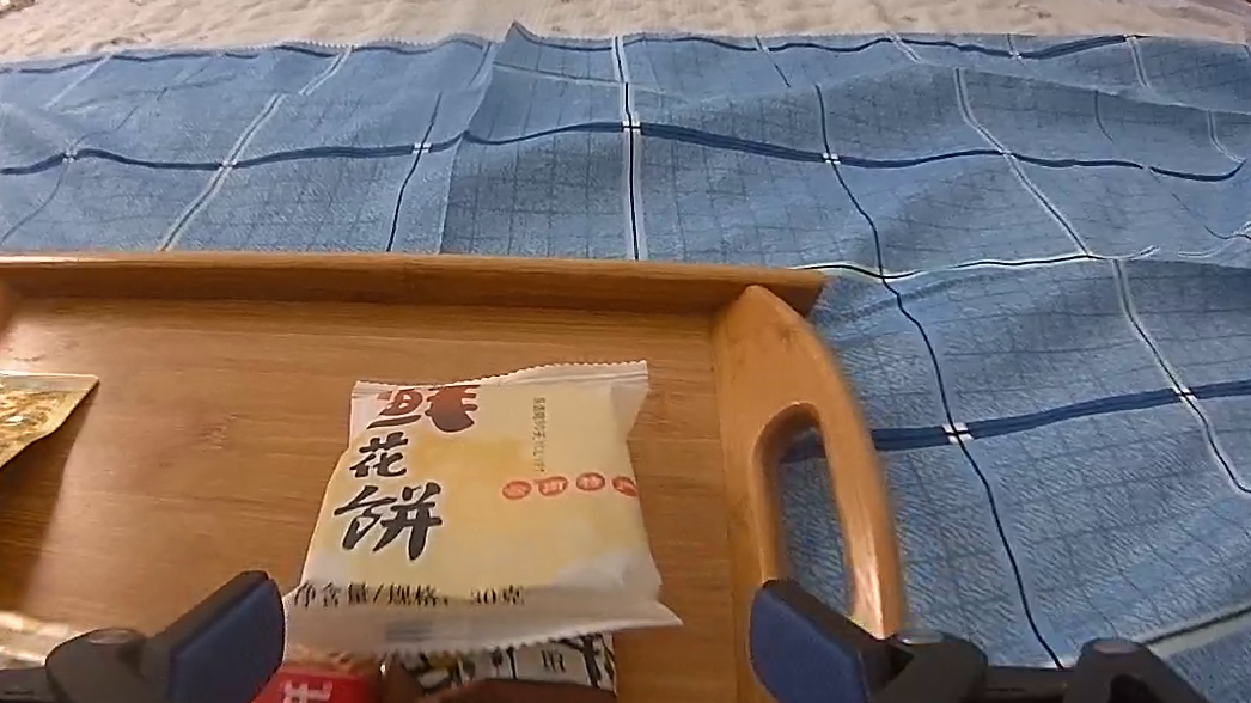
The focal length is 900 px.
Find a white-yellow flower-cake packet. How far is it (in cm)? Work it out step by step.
Pixel: (481, 518)
Edges: (316, 525), (639, 497)
Span in the image = sqrt((639 - 316)^2 + (525 - 497)^2) = 324 px
Physical span: about 7.9 cm
Depth = focal length * physical span / span in the image = 900 * 7.9 / 324 = 21.9 cm
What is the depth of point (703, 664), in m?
0.211
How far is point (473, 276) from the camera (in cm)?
32.6
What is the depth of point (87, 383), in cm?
30.3
